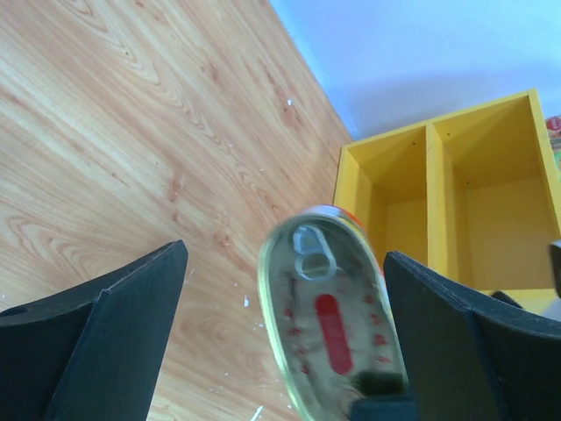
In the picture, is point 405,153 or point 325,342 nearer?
point 325,342

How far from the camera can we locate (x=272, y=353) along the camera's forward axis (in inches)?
18.09

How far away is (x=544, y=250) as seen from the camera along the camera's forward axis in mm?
611

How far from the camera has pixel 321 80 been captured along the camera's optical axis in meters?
0.717

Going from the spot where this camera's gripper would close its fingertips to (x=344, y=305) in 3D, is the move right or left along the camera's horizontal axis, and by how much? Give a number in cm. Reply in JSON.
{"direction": "right", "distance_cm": 3.3}

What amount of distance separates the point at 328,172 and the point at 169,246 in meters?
0.559

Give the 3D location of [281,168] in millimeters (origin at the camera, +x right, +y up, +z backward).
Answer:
(-6, 72, -550)

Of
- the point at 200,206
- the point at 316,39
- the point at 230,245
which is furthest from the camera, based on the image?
the point at 316,39

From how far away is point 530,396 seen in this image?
64mm

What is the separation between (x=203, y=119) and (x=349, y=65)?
39.5 cm

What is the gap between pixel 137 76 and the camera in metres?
0.361

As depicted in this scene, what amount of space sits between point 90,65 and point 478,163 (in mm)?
683

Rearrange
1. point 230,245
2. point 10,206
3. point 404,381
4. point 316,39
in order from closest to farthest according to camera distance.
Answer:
point 404,381
point 10,206
point 230,245
point 316,39

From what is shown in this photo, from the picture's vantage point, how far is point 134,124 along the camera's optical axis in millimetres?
350

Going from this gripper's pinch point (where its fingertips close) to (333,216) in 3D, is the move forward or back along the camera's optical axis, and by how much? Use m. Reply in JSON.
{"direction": "forward", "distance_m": 0.034}

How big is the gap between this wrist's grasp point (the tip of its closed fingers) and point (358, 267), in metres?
0.055

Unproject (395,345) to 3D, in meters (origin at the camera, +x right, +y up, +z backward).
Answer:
(0.059, -0.070, -0.181)

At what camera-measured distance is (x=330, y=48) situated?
0.674m

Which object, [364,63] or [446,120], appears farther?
[364,63]

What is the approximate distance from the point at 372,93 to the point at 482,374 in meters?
0.730

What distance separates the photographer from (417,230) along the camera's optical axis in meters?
0.783

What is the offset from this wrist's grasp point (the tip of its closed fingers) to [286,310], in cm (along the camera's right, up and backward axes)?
(0.1, -3.8, -5.2)

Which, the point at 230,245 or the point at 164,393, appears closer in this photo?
the point at 164,393

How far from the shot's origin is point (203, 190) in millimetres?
411

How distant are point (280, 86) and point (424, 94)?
0.320 metres

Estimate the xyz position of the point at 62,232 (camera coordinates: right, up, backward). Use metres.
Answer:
(-0.185, -0.016, -0.280)

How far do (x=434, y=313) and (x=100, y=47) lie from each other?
0.377 metres
